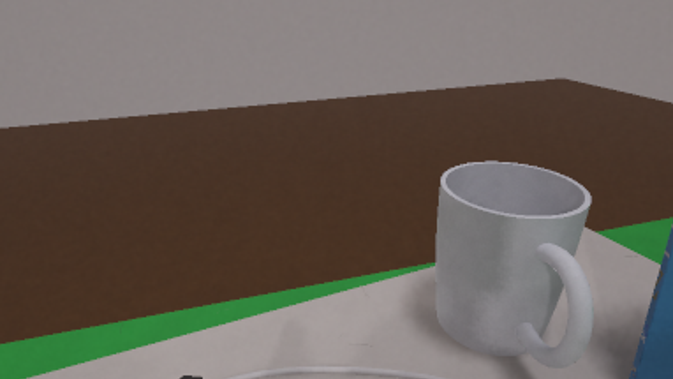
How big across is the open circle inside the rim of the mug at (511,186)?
Approx. 0.072 metres

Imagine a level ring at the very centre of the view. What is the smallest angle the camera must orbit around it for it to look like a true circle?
Approx. 65 degrees

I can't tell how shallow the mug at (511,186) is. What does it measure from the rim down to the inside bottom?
Approx. 0.092 metres

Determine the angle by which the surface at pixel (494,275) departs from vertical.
Approx. 3 degrees

